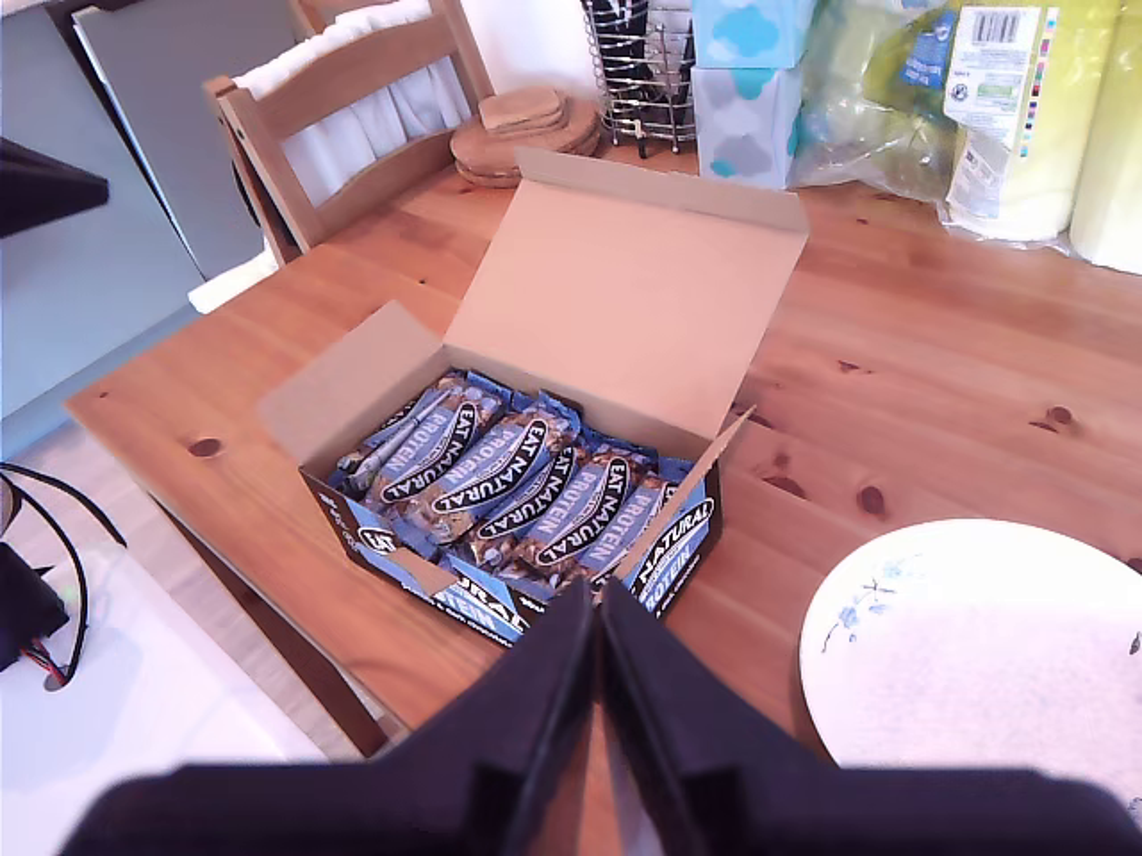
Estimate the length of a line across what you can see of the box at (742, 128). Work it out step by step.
Actual size: about 10.4 cm
Endpoints: (696, 128), (796, 128)
Apparent size = 796 - 696 = 100 px
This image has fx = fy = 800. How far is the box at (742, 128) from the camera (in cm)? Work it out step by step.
Distance from the camera = focal length * actual size / apparent size = 800 * 10.4 / 100 = 83.2 cm
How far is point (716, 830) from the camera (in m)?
0.061
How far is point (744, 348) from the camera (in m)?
0.483
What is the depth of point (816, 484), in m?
0.551
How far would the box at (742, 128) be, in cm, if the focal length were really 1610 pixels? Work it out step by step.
Distance from the camera = focal length * actual size / apparent size = 1610 * 10.4 / 100 = 167.4 cm
